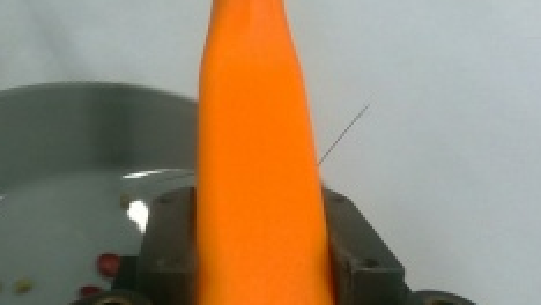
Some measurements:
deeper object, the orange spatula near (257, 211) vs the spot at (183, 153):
The spot at (183, 153)
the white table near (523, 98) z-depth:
26 centimetres
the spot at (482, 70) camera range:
27 centimetres
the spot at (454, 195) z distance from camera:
22 centimetres
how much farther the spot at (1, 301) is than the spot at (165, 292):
9 centimetres
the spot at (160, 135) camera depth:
22 centimetres
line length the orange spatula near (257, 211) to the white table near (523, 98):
21 centimetres
